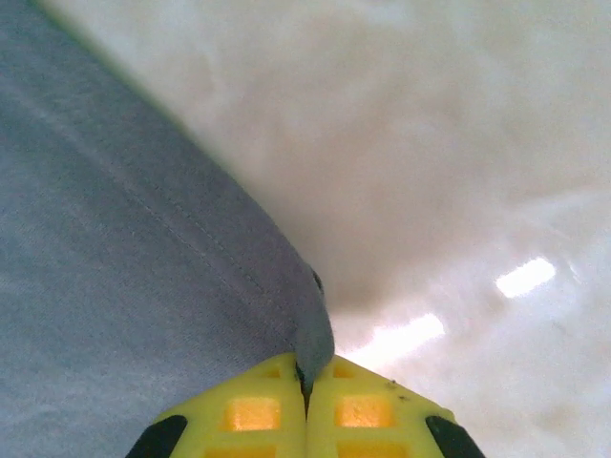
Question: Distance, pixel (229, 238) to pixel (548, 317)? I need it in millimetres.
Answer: Best guess: 89 mm.

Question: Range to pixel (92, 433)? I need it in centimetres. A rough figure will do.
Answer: Its depth is about 12 cm.

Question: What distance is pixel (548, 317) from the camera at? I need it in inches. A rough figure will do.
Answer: Estimated at 4 in.

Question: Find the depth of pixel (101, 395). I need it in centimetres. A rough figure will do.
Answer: The camera is 12 cm from pixel (101, 395).

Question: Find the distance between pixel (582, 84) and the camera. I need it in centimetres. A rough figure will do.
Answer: Estimated at 8 cm.

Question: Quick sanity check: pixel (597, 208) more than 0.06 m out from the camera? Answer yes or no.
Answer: yes

